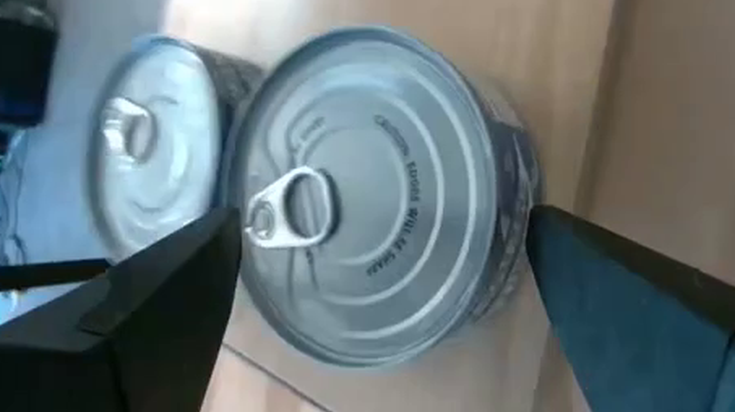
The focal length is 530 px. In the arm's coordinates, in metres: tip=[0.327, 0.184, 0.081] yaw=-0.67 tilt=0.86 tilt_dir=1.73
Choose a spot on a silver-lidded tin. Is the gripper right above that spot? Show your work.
Silver-lidded tin: at (378, 195)
Going straight down, the gripper lands at: (420, 233)
Gap right in the picture ≈ -0.011 m
Gap up in the picture ≈ 0.009 m
Picture right, in the arm's axes = (cos(yaw), sin(yaw)) = (cos(-0.67), sin(-0.67)) = (0.784, -0.621)
Picture up, in the arm's axes = (-sin(yaw), cos(yaw)) = (0.621, 0.784)
Move = gap right · picture right + gap up · picture up = -0.011 · (0.784, -0.621) + 0.009 · (0.621, 0.784) = (-0.003, 0.014) m
Goal = tip + move = (0.327, 0.184) + (-0.003, 0.014) = (0.324, 0.198) m
Length of the move = √((-0.003)² + 0.014²) = 0.014 m
Lined up (within 0.02 m)? 0.014 < 0.02, so yes
